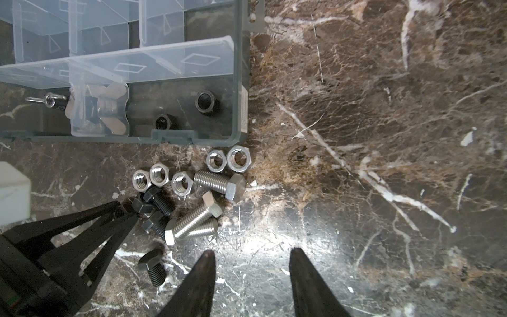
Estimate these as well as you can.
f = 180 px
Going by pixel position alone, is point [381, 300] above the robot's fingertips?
no
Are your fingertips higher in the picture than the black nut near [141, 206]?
no
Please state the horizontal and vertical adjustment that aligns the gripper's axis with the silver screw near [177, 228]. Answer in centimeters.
left 6.9 centimeters, then down 4.2 centimeters
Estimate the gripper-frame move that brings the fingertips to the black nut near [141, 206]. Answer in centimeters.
left 11.6 centimeters, then down 4.0 centimeters, then forward 8.5 centimeters
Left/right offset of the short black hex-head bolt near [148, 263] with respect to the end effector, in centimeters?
left 11.0 centimeters
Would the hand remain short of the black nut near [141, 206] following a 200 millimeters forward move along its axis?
no
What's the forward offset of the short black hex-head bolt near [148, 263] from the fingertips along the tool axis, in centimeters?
6.1 centimeters
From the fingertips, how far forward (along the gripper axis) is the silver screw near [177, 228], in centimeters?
5.9 centimeters
